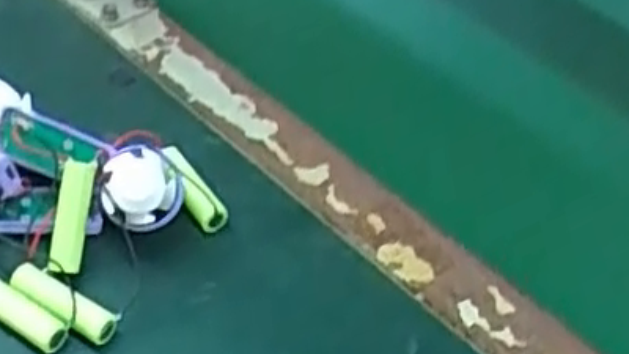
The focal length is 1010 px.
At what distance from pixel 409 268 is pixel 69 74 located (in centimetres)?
22.8

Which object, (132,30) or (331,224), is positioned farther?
(132,30)

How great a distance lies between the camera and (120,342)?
0.435 metres

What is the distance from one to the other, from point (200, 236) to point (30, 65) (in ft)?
0.575

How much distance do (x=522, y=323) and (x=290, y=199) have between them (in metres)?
0.127

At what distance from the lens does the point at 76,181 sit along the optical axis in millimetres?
460

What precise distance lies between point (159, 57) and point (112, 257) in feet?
0.470

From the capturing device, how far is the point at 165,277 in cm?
46.8

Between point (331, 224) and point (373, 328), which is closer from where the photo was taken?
point (373, 328)

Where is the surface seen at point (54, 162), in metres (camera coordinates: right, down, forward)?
(-0.121, -0.007, 0.464)

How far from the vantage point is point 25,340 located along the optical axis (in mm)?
430

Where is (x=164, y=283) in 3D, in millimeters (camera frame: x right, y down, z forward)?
(-69, 49, 466)

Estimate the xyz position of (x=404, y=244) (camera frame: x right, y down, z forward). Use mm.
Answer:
(43, 32, 491)

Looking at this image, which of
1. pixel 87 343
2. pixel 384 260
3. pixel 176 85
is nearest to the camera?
pixel 87 343

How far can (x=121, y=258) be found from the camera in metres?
0.479

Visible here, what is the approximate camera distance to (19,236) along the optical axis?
470 millimetres

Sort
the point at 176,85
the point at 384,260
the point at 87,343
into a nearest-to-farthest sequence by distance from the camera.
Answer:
the point at 87,343 < the point at 384,260 < the point at 176,85

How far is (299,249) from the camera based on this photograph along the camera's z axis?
488 mm

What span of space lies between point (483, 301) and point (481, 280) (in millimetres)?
12

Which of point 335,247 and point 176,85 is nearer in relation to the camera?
point 335,247

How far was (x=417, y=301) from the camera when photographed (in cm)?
47.1

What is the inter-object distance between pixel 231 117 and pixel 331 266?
112 millimetres

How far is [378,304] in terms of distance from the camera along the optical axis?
467mm
